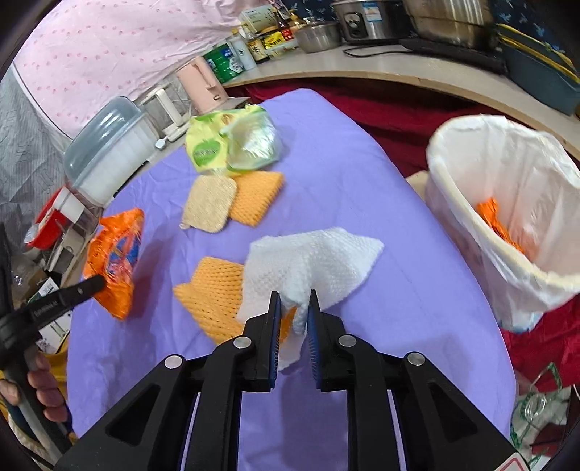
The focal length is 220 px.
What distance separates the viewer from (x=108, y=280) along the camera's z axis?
0.19 m

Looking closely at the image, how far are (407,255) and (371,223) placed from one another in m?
0.05

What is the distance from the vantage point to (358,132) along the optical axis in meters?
0.28

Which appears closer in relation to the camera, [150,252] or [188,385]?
[188,385]

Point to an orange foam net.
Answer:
(210, 297)

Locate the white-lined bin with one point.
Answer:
(508, 217)

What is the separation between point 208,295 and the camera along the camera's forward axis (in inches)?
7.26

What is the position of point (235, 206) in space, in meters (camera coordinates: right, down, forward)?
(-0.065, -0.043, 0.249)

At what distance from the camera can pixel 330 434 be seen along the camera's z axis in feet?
0.36

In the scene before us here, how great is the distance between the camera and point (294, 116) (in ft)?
1.19

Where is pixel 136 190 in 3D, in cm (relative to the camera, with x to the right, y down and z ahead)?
(-39.9, -13.8, 46.5)

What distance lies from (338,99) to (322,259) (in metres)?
0.56

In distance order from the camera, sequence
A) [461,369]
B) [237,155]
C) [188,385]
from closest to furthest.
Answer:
[188,385]
[461,369]
[237,155]

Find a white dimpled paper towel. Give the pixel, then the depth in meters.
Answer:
(315, 261), 0.139 meters

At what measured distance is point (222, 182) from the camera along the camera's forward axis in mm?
254

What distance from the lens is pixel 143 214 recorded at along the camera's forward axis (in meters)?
0.23

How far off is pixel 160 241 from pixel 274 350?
11.13 inches

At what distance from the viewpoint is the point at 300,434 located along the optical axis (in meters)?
0.11

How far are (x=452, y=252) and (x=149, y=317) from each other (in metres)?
0.32

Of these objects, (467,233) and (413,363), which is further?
(467,233)
